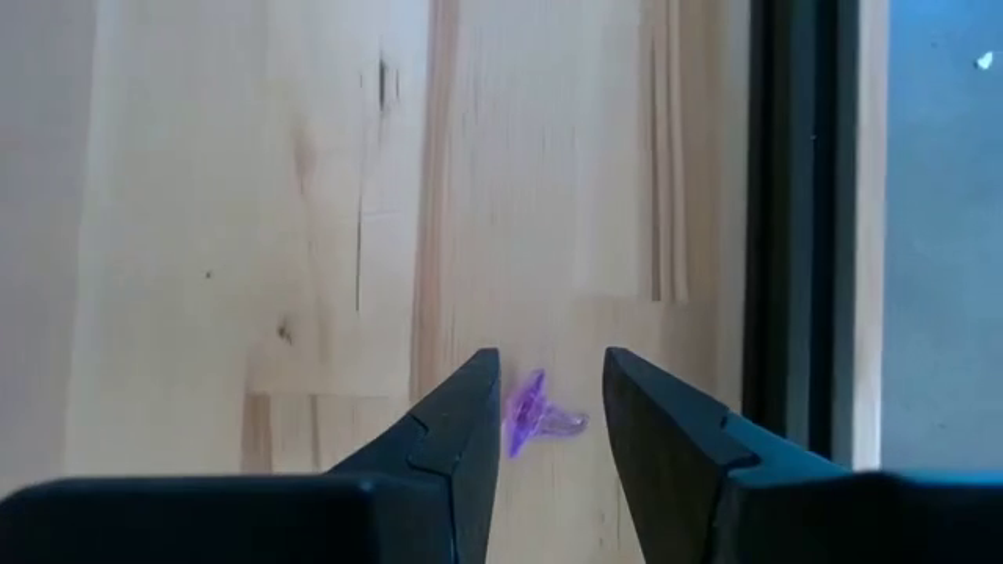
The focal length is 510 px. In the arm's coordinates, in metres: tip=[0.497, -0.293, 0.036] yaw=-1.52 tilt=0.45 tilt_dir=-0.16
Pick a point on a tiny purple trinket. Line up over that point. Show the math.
Tiny purple trinket: at (533, 420)
Where the gripper would land: (536, 358)
Error right in the picture ~ 0.000 m
Error up in the picture ~ -0.017 m
Picture right, in the arm's axes = (cos(yaw), sin(yaw)) = (cos(-1.52), sin(-1.52)) = (0.051, -0.999)
Picture up, in the arm's axes = (-sin(yaw), cos(yaw)) = (0.999, 0.051)
Move = error right * picture right + error up * picture up = 0.000 * (0.051, -0.999) + (-0.017) * (0.999, 0.051) = (-0.017, -0.001) m
Goal = tip + move = (0.497, -0.293) + (-0.017, -0.001) = (0.480, -0.294) m
Length of the move = sqrt((-0.017)**2 + (-0.001)**2) = 0.017 m
Lined up before moving (within 0.02 m)? 0.017 < 0.02, so yes
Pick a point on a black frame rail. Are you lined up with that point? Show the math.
Black frame rail: at (800, 220)
Where the gripper would land: (536, 358)
Error right in the picture ~ 0.074 m
Error up in the picture ~ 0.039 m
Picture right, in the arm's axes = (cos(yaw), sin(yaw)) = (cos(-1.52), sin(-1.52)) = (0.051, -0.999)
Picture up, in the arm's axes = (-sin(yaw), cos(yaw)) = (0.999, 0.051)
Move = error right * picture right + error up * picture up = 0.074 * (0.051, -0.999) + 0.039 * (0.999, 0.051) = (0.043, -0.072) m
Goal = tip + move = (0.497, -0.293) + (0.043, -0.072) = (0.540, -0.365) m
Length of the move = sqrt(0.043**2 + (-0.072)**2) = 0.084 m
Lined up (within 0.02 m)? 0.084 >= 0.02, so no
